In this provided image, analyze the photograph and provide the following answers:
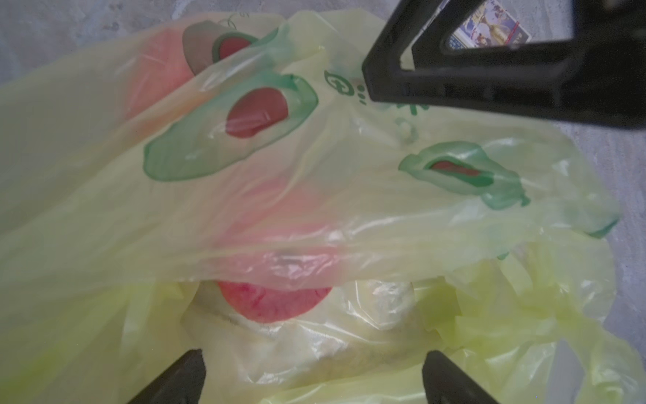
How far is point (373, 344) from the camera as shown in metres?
0.167

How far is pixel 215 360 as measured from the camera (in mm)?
141

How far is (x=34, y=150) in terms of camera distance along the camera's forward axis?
13.7 centimetres

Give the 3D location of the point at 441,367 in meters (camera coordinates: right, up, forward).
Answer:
(0.038, -0.051, 0.078)

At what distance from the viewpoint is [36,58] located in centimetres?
14.7

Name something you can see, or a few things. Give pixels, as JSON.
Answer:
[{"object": "red apple", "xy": [274, 303]}]

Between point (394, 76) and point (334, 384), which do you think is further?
point (334, 384)

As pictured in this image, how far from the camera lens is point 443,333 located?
0.576 ft

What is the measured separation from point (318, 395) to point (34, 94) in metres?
0.243

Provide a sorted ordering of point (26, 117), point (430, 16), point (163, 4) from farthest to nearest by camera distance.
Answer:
point (163, 4) → point (26, 117) → point (430, 16)

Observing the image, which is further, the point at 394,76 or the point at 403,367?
the point at 403,367

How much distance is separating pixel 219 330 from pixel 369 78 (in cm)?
15.3

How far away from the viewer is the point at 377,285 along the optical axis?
173mm

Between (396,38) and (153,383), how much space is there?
0.132m

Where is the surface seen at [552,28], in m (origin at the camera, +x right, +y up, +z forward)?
(0.237, 0.168, 0.274)

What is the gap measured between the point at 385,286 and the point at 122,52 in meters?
0.227

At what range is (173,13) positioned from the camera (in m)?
0.174

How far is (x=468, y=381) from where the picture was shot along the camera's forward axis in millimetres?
71
